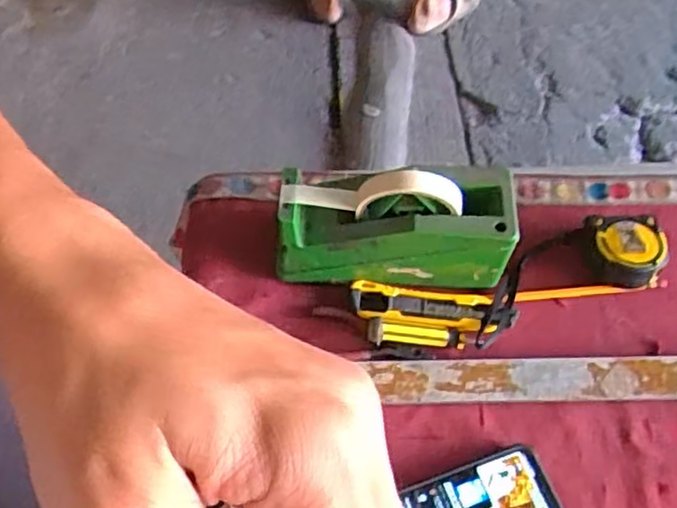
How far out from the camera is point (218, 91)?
6.248ft

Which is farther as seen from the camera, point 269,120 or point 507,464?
point 269,120

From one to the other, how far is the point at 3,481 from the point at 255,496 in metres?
0.139

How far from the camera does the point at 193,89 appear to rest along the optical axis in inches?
75.26

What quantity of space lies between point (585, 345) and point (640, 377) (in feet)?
0.174

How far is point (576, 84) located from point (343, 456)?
1.901 meters

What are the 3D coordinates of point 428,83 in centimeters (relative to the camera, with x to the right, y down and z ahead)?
(23.4, -44.3, 180.4)

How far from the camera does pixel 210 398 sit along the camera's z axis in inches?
5.31

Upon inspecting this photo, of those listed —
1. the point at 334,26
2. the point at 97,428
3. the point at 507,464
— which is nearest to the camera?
the point at 97,428

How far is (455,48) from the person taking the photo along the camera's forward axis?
1.960 metres

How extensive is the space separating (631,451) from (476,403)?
133 mm

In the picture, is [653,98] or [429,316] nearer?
[429,316]

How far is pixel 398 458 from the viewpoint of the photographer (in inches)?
22.60

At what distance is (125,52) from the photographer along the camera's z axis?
1.886 metres

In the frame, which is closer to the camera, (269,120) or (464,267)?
(464,267)

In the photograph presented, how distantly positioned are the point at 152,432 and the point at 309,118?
1.771 m

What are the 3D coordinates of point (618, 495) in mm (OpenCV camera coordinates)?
(227, 197, 561)

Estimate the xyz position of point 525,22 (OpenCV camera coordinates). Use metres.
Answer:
(0.542, -0.671, 2.011)

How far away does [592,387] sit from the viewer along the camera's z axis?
58.8cm

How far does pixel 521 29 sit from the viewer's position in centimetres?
196.8

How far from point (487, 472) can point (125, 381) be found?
466 millimetres

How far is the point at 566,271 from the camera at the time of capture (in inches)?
25.24

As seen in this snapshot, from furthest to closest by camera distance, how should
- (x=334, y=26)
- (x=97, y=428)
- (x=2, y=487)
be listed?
(x=334, y=26), (x=2, y=487), (x=97, y=428)
